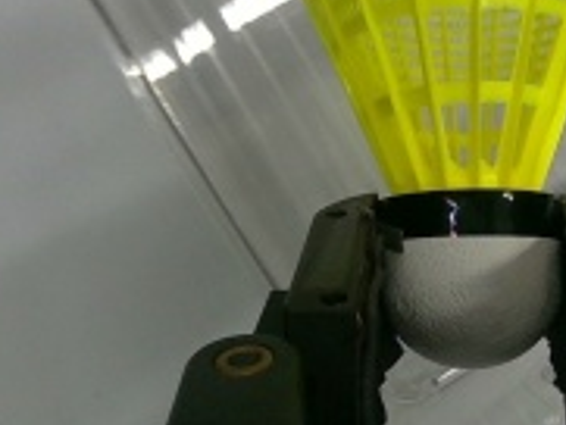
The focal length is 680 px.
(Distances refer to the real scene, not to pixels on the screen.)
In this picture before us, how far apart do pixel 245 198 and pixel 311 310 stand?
0.112 m

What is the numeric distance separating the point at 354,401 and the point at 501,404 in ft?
0.385

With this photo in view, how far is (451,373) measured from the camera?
6.99 inches

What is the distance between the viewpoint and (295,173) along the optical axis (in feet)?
0.604

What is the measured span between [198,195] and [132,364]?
4.8 centimetres

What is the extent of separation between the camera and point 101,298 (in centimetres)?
18.8

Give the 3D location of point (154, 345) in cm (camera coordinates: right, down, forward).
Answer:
(-3.3, 3.5, 18.7)

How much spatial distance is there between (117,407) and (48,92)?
0.085 metres

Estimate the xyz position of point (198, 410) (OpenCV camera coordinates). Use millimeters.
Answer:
(-8, 18, 64)

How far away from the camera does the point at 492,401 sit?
176 mm

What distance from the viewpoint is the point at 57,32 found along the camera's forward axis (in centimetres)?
19.1

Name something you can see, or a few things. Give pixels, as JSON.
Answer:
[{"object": "yellow skirt", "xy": [451, 17]}]

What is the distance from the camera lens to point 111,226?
7.41 inches

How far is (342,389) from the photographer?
75 millimetres

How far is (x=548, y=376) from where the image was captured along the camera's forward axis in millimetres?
175
